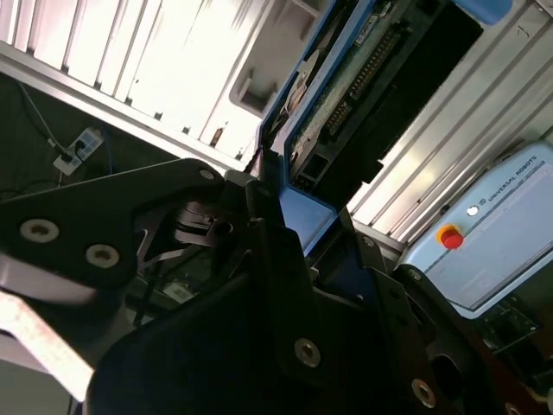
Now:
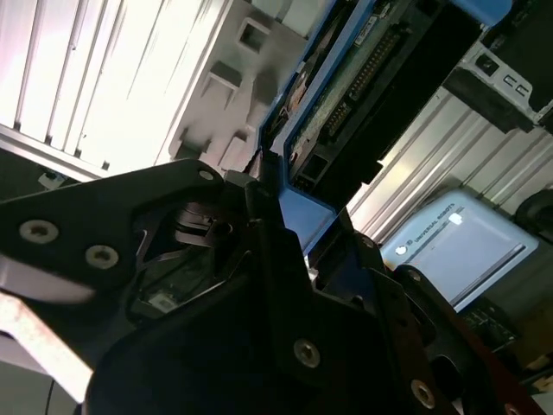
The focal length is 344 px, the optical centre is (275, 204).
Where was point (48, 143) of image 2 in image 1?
[98, 89]
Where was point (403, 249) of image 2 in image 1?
[474, 209]
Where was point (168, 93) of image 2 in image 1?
[234, 31]
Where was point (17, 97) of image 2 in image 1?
[67, 35]
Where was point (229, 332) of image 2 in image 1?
on the gripper
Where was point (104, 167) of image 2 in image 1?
[156, 117]
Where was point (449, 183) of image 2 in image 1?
[526, 138]
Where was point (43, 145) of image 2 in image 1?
[92, 90]
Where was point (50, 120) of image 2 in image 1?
[101, 63]
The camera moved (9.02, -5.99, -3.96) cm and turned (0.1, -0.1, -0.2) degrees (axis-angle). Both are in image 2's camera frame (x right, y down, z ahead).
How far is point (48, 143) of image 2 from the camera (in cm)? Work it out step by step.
Match in image 1: (98, 89)
Lens distortion: small
Corrected for the turn = (98, 89) rotated by (-0.1, 0.1, 0.2) degrees = (99, 89)
Parallax in y = 89 - 143 = -54 px
Pixels from centre = 89 - 204 = -115 px
Depth = (focal length · move down - pixels from centre · move ahead) / parallax = (344 · (-5.99) - (-115) · (-3.96)) / (-54) = (-2060.56 - 455.4) / (-54) = -2515.96 / (-54) = 46.6 cm
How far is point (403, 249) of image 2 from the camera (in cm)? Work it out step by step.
Match in image 1: (474, 209)
Lens distortion: small
Corrected for the turn = (474, 209) rotated by (-0.1, 0.1, 0.2) degrees = (475, 210)
Parallax in x = 475 - 403 = 72 px
Pixels from centre = 475 - 275 = 200 px
Depth = (focal length · move right - pixels from centre · move ahead) / parallax = (344 · 9.02 - 200 · (-3.96)) / 72 = (3102.88 - (-792)) / 72 = 3894.88 / 72 = 54.1 cm
